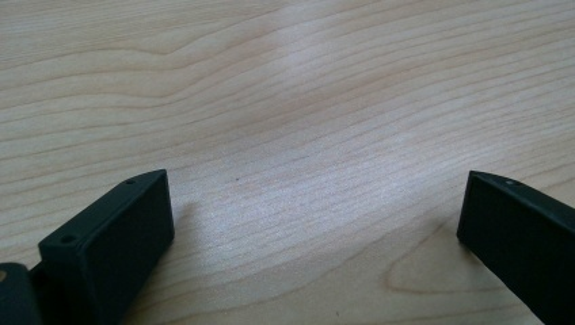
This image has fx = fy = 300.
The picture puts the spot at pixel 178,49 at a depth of 13 cm.
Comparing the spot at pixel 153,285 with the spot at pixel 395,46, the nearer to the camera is the spot at pixel 153,285.
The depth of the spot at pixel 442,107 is 12 cm.
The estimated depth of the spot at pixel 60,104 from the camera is 12 cm.
